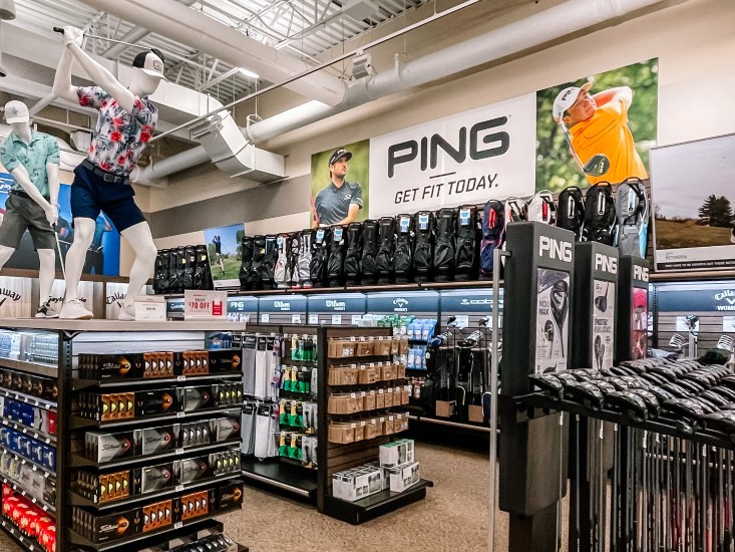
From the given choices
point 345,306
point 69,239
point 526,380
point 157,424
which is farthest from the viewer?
point 69,239

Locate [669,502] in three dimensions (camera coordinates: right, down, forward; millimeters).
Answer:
(1099, 829, 2149)

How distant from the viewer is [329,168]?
27.4ft

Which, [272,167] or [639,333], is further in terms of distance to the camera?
[272,167]

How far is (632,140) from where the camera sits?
5.68m

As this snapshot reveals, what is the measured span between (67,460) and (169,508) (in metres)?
0.53

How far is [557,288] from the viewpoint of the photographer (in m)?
2.13

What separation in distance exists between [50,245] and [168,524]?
88.9 inches

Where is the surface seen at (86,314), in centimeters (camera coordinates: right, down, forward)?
(-141, 19, 269)

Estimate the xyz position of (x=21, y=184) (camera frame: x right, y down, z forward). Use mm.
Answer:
(-2315, -615, 3539)

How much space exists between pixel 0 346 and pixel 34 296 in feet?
24.4

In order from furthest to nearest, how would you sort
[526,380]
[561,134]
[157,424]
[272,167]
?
[272,167] > [561,134] > [157,424] > [526,380]

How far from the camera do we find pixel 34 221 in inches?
146

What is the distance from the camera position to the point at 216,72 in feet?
30.0

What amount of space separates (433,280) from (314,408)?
8.15 feet

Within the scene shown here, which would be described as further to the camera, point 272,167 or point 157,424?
point 272,167

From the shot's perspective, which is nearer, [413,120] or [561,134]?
[561,134]

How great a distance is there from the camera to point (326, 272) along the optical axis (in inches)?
278

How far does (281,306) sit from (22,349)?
5.36 metres

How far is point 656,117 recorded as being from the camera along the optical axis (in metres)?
5.55

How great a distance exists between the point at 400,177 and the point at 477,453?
3.63m

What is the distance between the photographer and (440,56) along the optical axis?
6.46 metres

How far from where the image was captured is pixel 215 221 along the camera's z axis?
34.3ft
